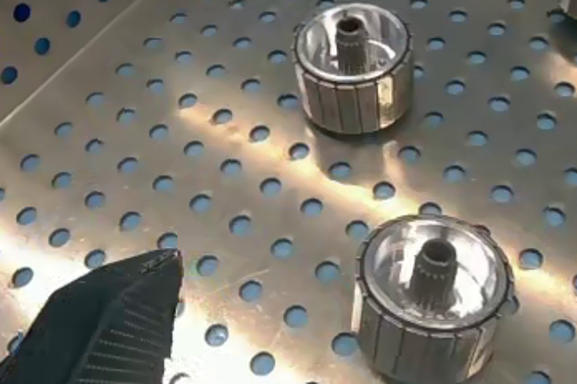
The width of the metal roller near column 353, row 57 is 3.8 centimeters.
